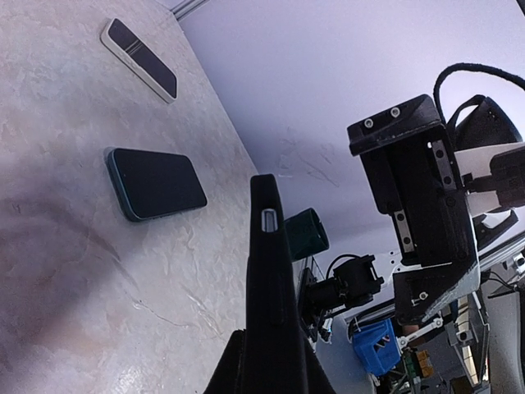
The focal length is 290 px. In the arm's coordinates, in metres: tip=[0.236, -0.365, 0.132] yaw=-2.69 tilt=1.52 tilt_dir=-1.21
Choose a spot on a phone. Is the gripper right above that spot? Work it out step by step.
Phone: pixel (156, 184)
Where the gripper would land: (86, 376)
Error right in the image ≈ -0.020 m, after correcting for the viewing angle (in raw pixels, the point is right of the landing spot)
Error up in the image ≈ 0.192 m
Image right, in the arm's axes = (cos(yaw), sin(yaw)) = (cos(-2.69), sin(-2.69)) = (-0.900, -0.436)
Image up, in the arm's axes = (-sin(yaw), cos(yaw)) = (0.436, -0.900)
Move = error right × image right + error up × image up = -0.020 × (-0.900, -0.436) + 0.192 × (0.436, -0.900) = (0.102, -0.164) m
New position = tip + move = (0.236, -0.365) + (0.102, -0.164) = (0.338, -0.529) m
Length of the move = √(0.102² + (-0.164)²) = 0.193 m
Lined up (within 0.02 m)? 0.193 ≥ 0.02, so no
